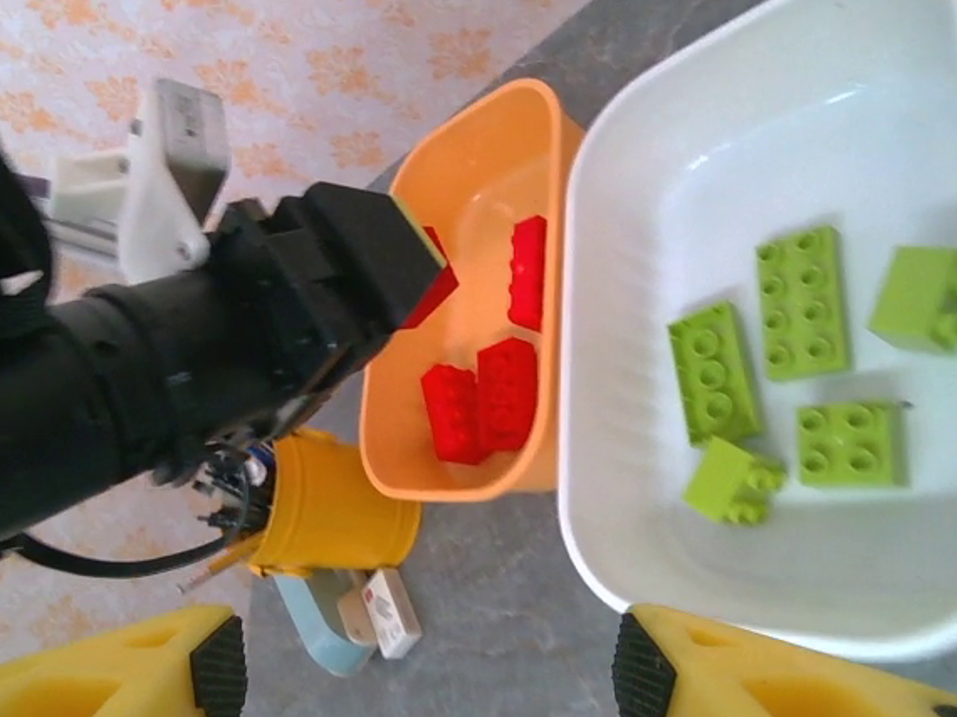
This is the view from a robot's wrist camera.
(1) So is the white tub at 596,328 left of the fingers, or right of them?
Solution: right
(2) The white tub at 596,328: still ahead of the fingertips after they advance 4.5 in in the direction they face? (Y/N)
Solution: Y
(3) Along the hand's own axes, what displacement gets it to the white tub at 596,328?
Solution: 3.2 in right, 1.6 in down, 9.1 in forward
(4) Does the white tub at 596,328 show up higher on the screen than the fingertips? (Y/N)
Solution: Y
